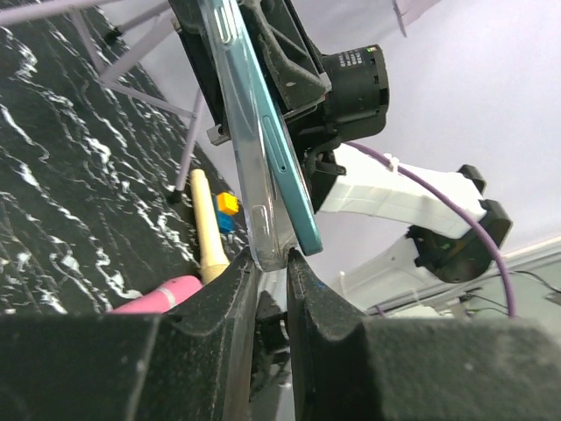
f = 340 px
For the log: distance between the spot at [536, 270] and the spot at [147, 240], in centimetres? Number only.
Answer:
83.3
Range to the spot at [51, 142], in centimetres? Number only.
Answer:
43.2
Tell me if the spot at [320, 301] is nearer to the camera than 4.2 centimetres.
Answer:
No
